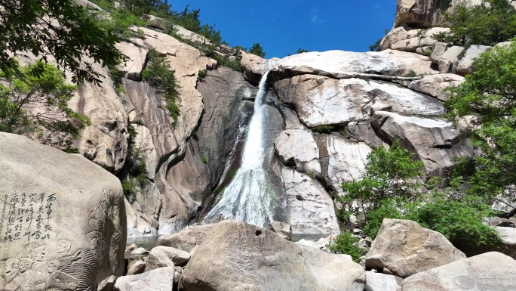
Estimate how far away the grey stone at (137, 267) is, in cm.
667.8
